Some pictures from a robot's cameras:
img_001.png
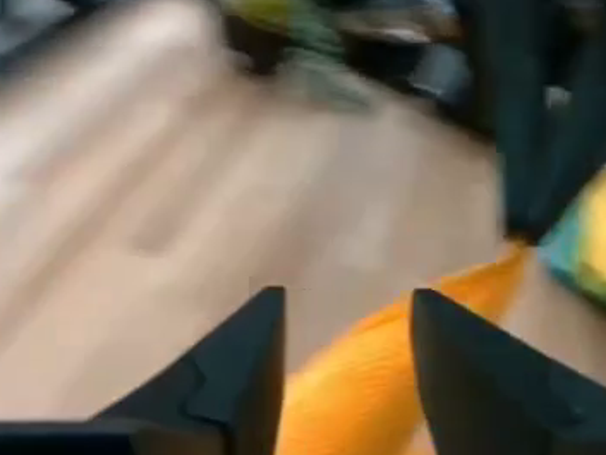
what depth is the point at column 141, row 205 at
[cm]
38.9 cm.
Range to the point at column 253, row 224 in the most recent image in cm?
40.7 cm.
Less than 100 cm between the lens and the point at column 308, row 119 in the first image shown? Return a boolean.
True
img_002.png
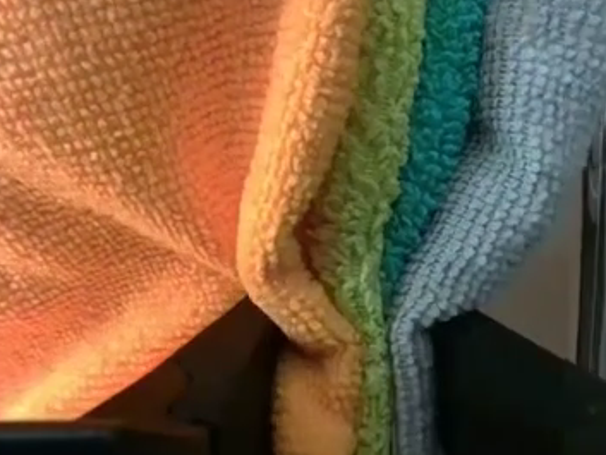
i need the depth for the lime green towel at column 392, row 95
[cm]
7.9 cm.
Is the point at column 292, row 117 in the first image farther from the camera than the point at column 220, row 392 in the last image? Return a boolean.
True
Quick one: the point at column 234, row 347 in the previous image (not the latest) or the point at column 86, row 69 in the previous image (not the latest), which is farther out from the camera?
The point at column 86, row 69 in the previous image (not the latest).
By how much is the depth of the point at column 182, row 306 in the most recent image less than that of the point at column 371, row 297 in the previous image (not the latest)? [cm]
29.4 cm.
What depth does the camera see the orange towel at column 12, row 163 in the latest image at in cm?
9.0 cm.
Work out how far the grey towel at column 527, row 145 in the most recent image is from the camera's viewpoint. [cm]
8.2 cm.
